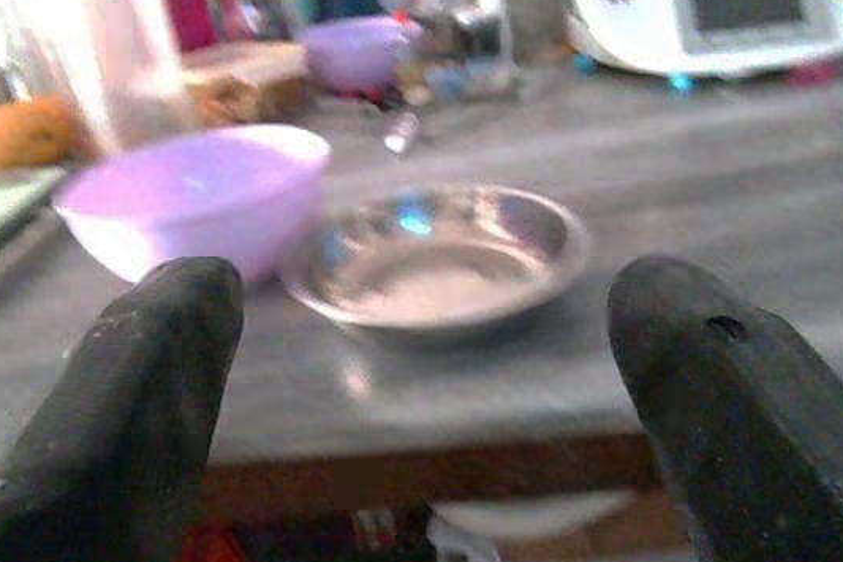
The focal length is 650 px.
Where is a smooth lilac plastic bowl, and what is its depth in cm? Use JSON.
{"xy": [245, 200], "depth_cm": 30.2}
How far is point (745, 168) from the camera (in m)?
0.413
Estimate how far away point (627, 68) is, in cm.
65.4
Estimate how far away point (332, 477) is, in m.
0.271
